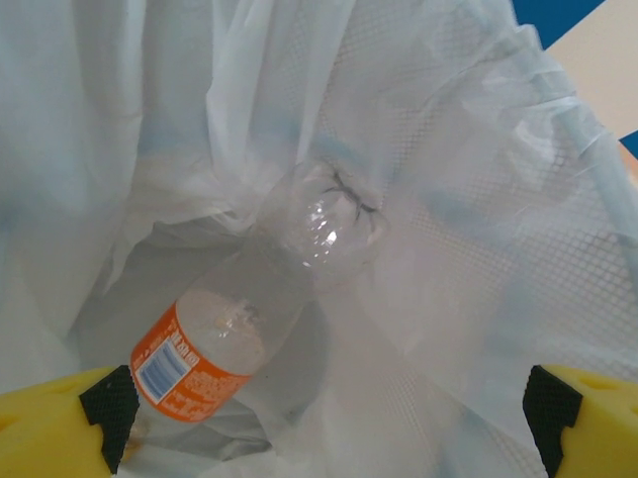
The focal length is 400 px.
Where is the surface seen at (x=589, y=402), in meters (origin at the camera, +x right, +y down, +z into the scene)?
(0.049, 0.030, 0.071)

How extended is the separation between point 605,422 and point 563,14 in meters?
0.429

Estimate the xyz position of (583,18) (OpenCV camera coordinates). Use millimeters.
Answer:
(245, -204, 362)

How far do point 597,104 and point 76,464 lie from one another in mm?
502

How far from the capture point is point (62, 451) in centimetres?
7.2

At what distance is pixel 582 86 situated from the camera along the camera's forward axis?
400 mm

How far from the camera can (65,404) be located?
0.073m

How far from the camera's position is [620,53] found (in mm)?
363

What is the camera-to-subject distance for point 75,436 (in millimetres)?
75

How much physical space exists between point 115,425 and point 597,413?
0.318 ft

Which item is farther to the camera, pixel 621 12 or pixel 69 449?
pixel 621 12

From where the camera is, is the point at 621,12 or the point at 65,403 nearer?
the point at 65,403

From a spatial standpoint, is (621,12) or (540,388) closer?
(540,388)

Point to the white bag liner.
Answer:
[482, 228]

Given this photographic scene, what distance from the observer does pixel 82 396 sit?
0.253 ft

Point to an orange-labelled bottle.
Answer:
(235, 329)

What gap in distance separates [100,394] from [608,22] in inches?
18.46

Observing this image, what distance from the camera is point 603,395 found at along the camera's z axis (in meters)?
0.072

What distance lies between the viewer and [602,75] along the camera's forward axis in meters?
0.383
